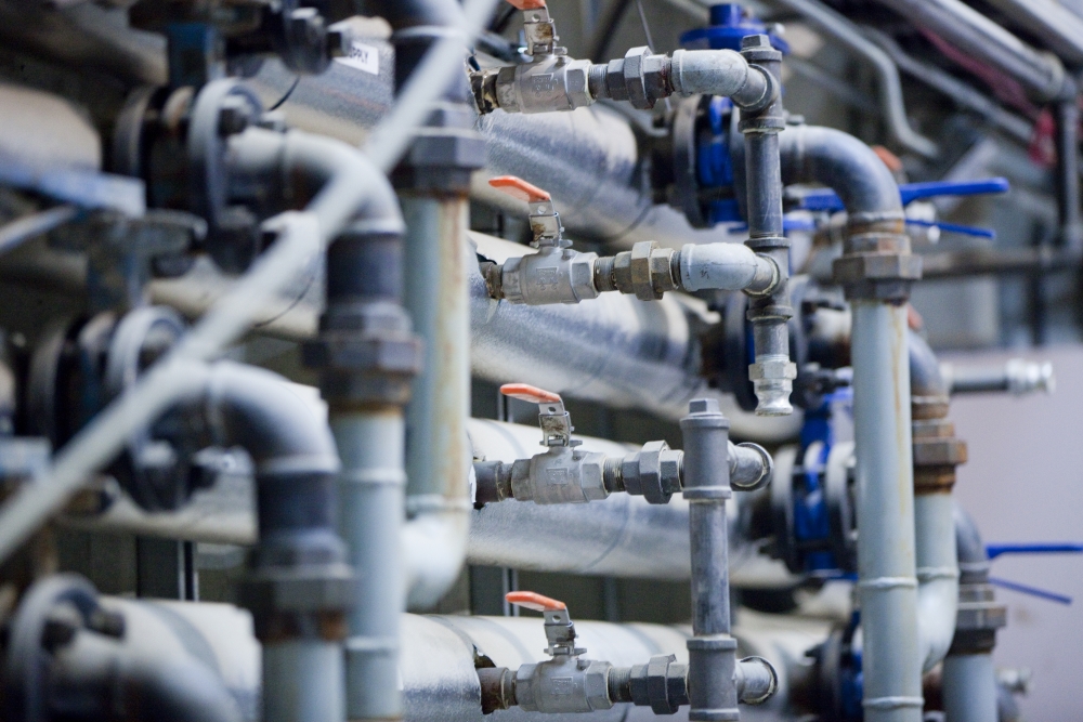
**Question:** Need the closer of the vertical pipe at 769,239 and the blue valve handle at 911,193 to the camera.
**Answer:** vertical pipe

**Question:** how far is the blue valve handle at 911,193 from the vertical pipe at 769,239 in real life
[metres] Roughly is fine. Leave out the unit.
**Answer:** 0.5

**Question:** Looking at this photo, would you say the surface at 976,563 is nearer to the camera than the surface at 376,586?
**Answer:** nope

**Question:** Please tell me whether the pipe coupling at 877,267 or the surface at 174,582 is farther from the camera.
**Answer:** pipe coupling at 877,267

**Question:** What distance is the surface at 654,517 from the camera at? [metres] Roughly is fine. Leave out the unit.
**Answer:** 2.8

